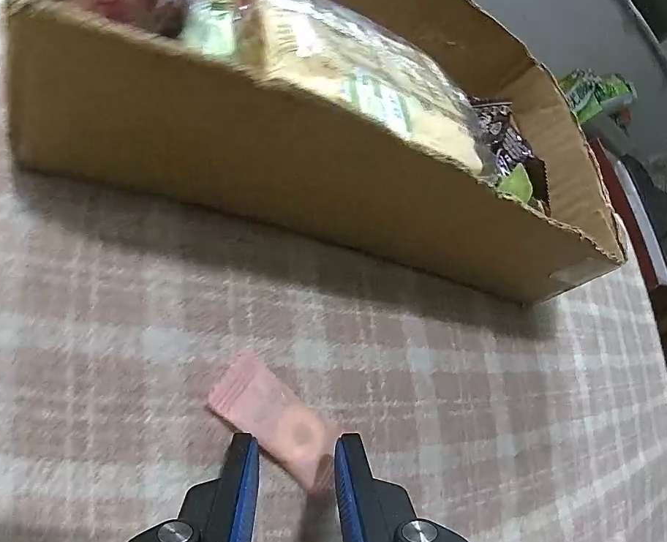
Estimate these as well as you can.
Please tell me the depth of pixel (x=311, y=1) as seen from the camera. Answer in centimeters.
The camera is 16.8 cm from pixel (x=311, y=1).
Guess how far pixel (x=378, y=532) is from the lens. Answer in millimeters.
Close to 76 mm.
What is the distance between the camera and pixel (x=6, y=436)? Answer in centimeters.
Looks like 8.6 cm.
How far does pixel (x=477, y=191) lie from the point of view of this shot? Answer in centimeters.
13.1 cm.
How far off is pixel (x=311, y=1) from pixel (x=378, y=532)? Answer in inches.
Approximately 7.5 in.
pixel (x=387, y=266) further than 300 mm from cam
No
